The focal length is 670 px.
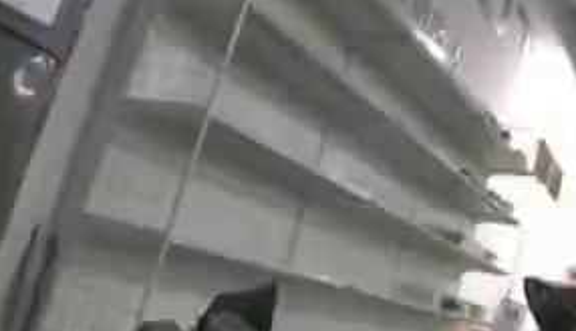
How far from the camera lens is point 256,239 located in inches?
94.72

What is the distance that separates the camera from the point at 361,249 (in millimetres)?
3026

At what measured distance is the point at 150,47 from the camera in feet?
6.07

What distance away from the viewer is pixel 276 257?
2.51m

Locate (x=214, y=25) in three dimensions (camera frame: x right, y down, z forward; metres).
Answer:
(-0.200, -0.393, 1.901)

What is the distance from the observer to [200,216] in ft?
7.09

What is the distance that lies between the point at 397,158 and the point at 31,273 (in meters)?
1.75

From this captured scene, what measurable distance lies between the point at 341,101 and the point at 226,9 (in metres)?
0.74

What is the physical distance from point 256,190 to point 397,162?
98.3 cm

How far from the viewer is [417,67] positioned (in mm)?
2841

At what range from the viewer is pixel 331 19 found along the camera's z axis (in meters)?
2.48

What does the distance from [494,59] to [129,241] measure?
301.3cm

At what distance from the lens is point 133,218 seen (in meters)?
1.87

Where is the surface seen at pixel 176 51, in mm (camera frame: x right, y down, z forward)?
(-305, -318, 1907)

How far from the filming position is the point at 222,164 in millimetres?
2195

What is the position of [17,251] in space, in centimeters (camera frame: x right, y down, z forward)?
(-64.8, 20.5, 172.0)

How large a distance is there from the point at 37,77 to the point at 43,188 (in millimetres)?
1126

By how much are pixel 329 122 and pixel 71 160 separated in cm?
111.2
